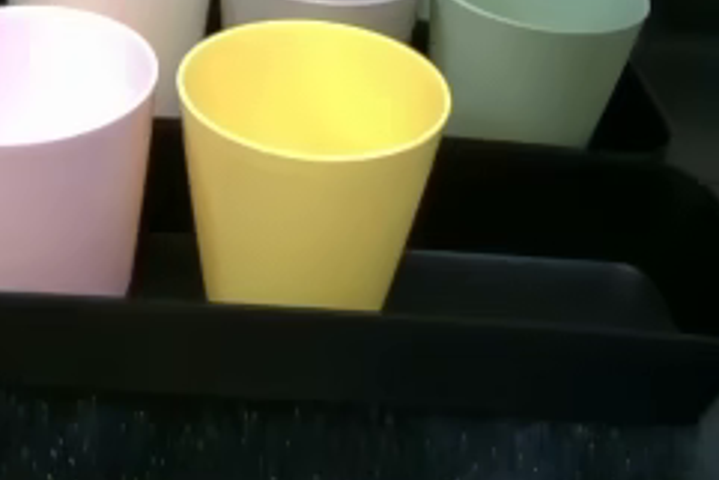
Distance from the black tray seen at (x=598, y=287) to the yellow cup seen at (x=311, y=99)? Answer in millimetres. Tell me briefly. Best guess: 128 mm.
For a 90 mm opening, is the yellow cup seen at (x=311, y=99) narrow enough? Yep
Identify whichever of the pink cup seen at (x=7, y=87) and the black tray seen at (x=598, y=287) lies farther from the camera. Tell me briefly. Farther: the black tray
